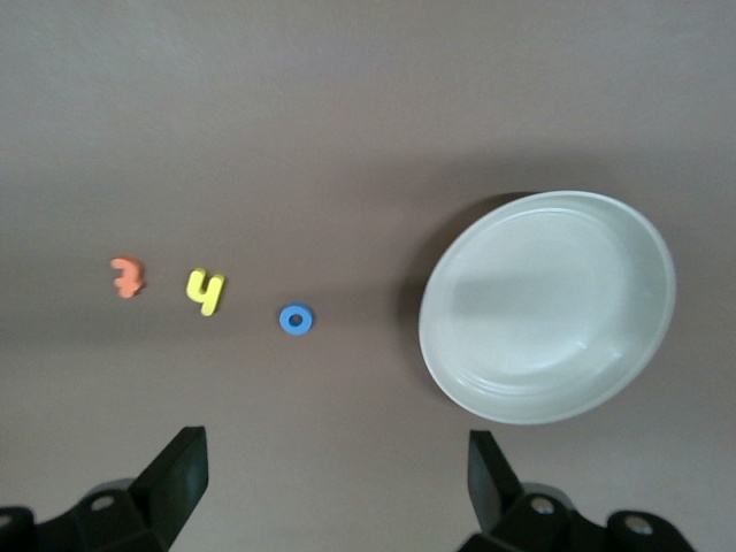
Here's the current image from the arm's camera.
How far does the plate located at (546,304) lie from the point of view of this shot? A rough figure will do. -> Approx. 0.36 m
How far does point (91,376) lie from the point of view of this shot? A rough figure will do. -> Approx. 0.36 m
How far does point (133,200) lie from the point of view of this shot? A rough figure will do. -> Approx. 0.32 m
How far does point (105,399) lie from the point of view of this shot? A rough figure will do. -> Approx. 0.37 m
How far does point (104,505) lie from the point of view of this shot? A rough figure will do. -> Approx. 0.10 m
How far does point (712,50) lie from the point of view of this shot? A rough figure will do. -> Approx. 0.30 m
